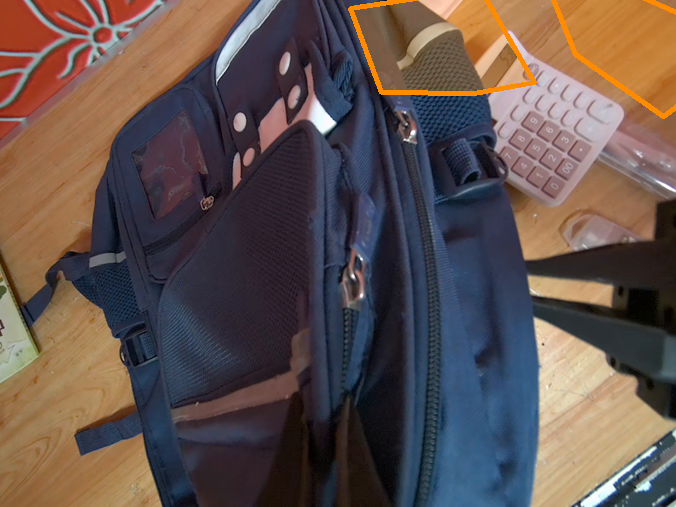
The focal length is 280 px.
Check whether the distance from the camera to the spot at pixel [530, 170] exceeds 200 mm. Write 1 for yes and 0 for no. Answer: 1
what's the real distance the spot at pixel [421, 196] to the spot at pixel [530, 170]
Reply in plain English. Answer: Close to 252 mm.
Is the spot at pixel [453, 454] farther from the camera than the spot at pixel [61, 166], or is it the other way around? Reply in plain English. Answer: Looks like the spot at pixel [61, 166].
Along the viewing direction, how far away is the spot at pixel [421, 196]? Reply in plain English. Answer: I'd estimate 117 mm.
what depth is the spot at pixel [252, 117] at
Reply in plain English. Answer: Roughly 228 mm.
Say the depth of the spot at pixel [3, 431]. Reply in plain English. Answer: Roughly 326 mm from the viewpoint.
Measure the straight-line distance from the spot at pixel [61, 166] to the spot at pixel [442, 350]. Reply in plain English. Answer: I'd say 483 mm.
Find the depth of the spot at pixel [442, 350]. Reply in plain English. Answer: The camera is 102 mm from the spot at pixel [442, 350].
